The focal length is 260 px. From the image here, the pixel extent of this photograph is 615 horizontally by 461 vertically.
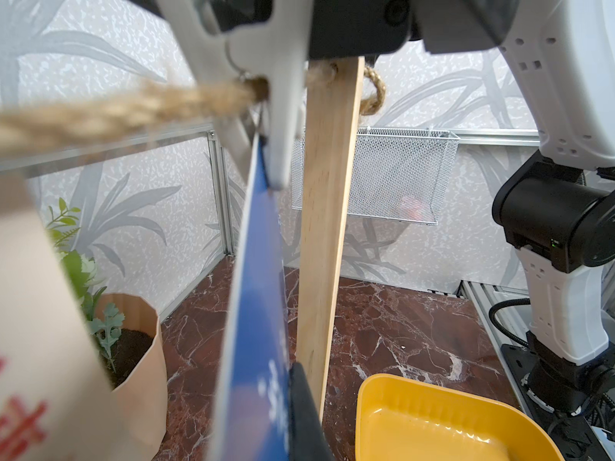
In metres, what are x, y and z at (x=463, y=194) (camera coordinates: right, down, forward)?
(0.385, -0.084, 0.677)

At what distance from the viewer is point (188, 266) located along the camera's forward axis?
0.713 meters

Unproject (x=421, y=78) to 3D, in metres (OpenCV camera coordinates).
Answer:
(0.252, -0.321, 0.601)

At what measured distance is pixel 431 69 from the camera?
59.0 centimetres

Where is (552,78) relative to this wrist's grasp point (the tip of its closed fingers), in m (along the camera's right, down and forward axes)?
(0.185, -0.154, 0.108)

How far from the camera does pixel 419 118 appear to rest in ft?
2.074

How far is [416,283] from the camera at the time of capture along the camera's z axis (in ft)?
2.633

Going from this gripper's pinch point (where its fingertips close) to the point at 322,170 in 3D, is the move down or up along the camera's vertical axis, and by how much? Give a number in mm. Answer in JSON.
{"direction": "up", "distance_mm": 83}

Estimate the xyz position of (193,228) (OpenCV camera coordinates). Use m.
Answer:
(-0.328, -0.006, 0.714)

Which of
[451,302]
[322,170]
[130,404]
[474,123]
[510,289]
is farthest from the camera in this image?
[510,289]

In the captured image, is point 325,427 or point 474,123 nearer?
point 325,427

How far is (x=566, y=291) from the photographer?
0.307 meters

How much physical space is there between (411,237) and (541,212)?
1.569 feet

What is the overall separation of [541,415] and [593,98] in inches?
18.58

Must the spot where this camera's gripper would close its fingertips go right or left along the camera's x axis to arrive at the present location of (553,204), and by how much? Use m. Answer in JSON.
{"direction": "right", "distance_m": 0.245}

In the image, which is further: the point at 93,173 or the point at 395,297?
the point at 395,297

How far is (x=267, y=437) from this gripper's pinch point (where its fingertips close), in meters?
0.041

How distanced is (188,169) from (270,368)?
0.704 m

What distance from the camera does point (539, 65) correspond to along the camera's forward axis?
0.202 meters

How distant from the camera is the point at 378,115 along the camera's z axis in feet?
2.122

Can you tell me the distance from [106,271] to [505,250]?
93.0cm

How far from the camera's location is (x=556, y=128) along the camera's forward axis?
0.237m

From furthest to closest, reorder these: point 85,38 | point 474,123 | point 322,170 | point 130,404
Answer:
point 474,123 → point 85,38 → point 130,404 → point 322,170

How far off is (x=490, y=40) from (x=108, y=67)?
0.586 m

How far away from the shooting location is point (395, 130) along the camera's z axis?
2.068 ft

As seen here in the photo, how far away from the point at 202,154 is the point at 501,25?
0.747 metres
